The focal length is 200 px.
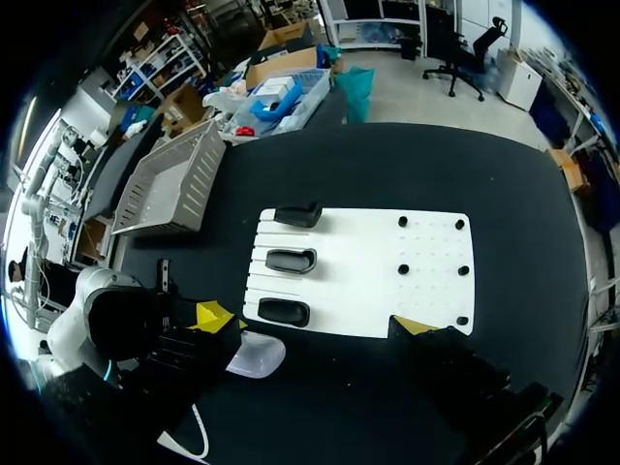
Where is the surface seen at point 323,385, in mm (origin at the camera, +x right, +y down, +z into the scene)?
(11, 177, 210)

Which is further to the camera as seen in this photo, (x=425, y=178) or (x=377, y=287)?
(x=425, y=178)

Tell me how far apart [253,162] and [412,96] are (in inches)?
70.70

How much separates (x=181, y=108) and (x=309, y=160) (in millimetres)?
2544

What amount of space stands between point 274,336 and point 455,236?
26.8 cm

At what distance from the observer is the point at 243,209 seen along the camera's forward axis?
32.4 cm

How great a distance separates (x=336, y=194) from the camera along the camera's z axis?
287 mm

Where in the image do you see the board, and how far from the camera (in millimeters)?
(368, 291), 227 millimeters

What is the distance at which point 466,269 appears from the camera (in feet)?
0.627

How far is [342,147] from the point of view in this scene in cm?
31.3

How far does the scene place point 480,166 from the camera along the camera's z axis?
0.786 feet

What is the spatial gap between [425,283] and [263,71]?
3.355 ft

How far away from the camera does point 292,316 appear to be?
20.5 cm

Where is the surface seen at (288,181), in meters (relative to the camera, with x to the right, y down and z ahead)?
(-0.042, -0.099, 0.317)

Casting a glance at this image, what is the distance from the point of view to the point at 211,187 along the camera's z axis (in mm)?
368

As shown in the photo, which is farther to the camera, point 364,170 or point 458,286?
point 364,170

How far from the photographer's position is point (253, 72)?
2.236 ft

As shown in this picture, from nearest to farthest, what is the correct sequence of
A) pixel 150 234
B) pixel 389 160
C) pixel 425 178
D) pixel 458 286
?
pixel 458 286, pixel 425 178, pixel 389 160, pixel 150 234
